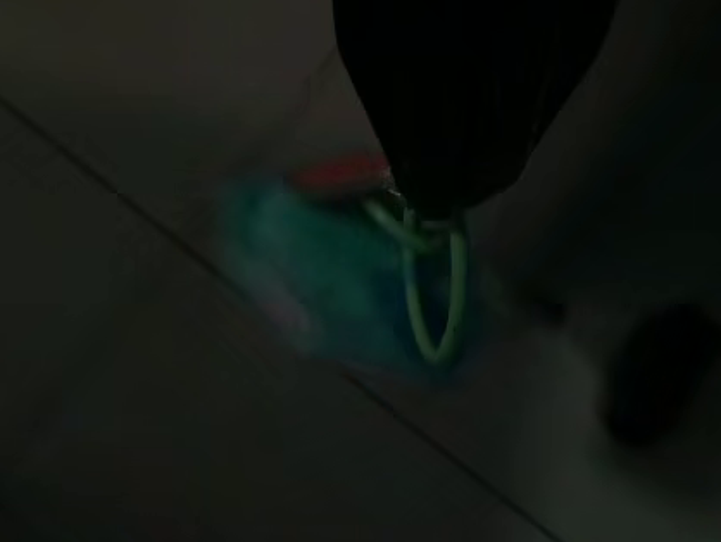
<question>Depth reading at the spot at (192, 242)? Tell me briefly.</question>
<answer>Looks like 62.2 cm.</answer>
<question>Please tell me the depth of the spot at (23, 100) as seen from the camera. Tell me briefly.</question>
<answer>Around 69.5 cm.</answer>
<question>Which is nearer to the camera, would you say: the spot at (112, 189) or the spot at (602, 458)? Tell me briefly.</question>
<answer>The spot at (602, 458), it seems.</answer>
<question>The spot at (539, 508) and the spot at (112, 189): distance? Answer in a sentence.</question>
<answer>That's roughly 47.0 cm.</answer>
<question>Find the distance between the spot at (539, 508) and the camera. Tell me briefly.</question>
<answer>Looks like 55.0 cm.</answer>
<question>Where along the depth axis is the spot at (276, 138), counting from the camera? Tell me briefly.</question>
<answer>62.6 cm, roughly.</answer>
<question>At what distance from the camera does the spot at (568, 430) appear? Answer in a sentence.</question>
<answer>It's about 55.5 cm away.</answer>
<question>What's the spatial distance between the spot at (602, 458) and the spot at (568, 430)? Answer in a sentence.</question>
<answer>I get 3.5 cm.</answer>
